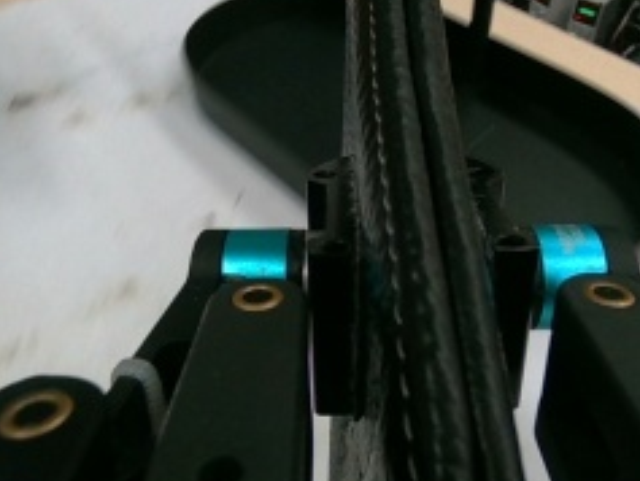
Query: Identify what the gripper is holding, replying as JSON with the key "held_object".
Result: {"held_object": "folded black item with stitched edges"}
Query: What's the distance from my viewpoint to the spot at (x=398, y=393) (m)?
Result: about 0.063 metres
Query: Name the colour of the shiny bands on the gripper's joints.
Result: Bright blue
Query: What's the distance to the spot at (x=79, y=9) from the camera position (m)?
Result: about 0.462 metres
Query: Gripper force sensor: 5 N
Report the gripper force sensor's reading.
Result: 5 N
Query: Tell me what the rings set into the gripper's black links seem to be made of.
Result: Brass-like metal
